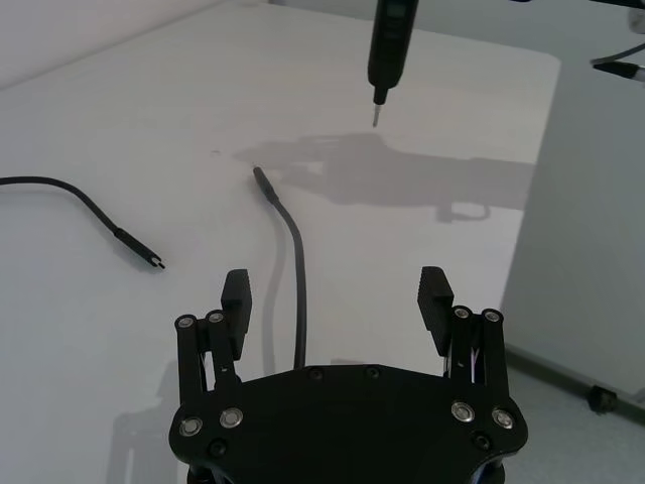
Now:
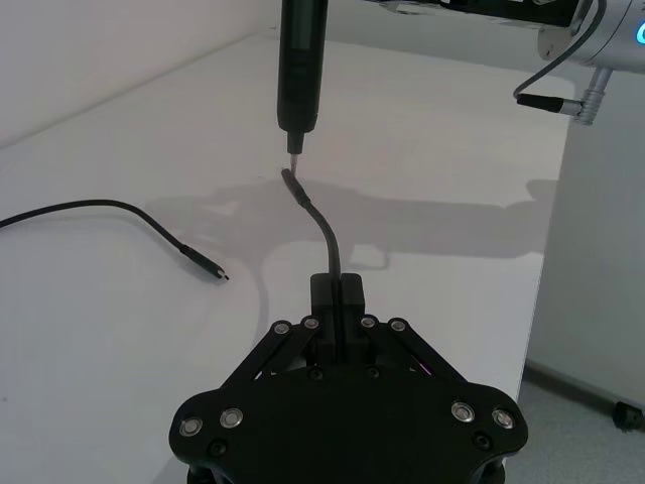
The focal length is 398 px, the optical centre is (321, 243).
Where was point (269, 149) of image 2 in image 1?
[227, 123]
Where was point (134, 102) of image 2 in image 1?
[85, 70]
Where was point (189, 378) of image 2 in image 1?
[108, 380]
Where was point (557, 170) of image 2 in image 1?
[537, 150]
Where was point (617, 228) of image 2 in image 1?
[600, 212]
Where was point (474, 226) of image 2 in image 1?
[442, 209]
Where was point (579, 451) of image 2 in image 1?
[555, 434]
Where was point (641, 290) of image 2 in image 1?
[622, 276]
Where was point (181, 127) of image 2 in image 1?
[134, 98]
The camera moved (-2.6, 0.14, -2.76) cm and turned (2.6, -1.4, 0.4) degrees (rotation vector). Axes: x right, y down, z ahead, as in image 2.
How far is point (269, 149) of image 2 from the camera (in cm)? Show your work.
Same point in image 1: (227, 123)
Lens distortion: small
Without the rotation = (227, 123) rotated by (-2.6, 1.4, -0.4) degrees = (238, 144)
Parallax in x = 238 − 269 = -31 px
Pixels from centre = 238 − 321 = -83 px
Depth = (focal length × move right − pixels from centre × move ahead) ÷ parallax = (398 × (-2.6) − (-83) × (-2.76)) ÷ (-31) = (-1034.8 − 229.08) ÷ (-31) = -1263.88 ÷ (-31) = 40.8 cm
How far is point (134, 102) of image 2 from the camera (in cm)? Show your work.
Same point in image 1: (85, 70)
Lens distortion: small
Without the rotation = (85, 70) rotated by (-2.6, 1.4, -0.4) degrees = (101, 95)
Parallax in x = 101 − 134 = -33 px
Pixels from centre = 101 − 321 = -220 px
Depth = (focal length × move right − pixels from centre × move ahead) ÷ parallax = (398 × (-2.6) − (-220) × (-2.76)) ÷ (-33) = (-1034.8 − 607.2) ÷ (-33) = -1642 ÷ (-33) = 49.8 cm
